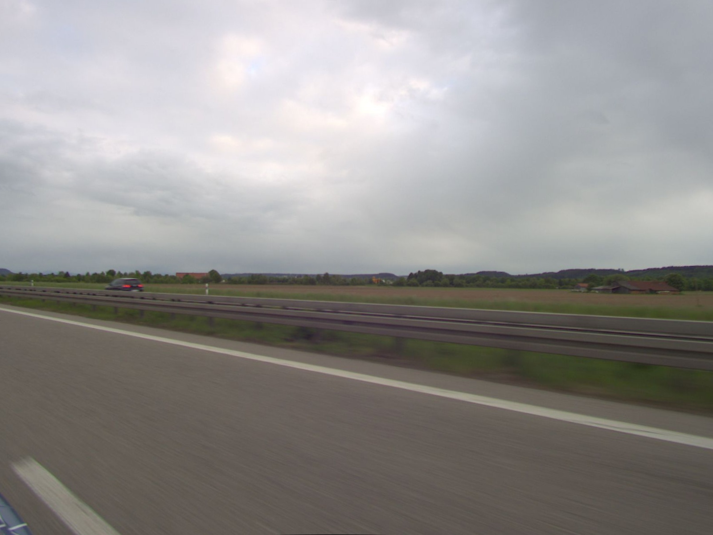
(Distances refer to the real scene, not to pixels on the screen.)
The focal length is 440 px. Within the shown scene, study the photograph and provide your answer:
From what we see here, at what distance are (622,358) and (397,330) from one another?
10.7ft

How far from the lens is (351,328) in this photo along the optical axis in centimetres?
812

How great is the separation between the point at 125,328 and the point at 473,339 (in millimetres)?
9899

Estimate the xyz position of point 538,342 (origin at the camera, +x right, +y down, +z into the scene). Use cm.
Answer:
(248, 99, 623)

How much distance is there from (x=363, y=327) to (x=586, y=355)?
3580 mm

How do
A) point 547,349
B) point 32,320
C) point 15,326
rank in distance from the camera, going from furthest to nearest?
point 32,320 → point 15,326 → point 547,349

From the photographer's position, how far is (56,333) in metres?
11.3

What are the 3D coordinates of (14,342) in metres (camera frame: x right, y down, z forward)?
(-7.89, 1.67, 9.85)

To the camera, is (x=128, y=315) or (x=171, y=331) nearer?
(x=171, y=331)

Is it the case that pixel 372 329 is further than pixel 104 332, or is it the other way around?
pixel 104 332

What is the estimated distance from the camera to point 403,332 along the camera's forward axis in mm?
7530

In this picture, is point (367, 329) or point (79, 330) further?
point (79, 330)

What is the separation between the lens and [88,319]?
14673mm

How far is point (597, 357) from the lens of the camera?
18.7ft

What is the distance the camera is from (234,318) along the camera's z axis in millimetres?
10461

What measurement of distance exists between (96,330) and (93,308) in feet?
19.0

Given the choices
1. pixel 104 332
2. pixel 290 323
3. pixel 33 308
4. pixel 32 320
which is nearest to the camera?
pixel 290 323

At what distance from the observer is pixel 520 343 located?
6.37 m

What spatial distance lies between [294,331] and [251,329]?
1.13 meters

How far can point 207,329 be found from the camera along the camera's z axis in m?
11.0

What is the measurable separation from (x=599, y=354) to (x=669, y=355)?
71cm

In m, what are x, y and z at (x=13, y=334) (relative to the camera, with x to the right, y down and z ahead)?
(-8.72, 1.65, 10.87)

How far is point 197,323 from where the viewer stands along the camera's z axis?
38.9 ft
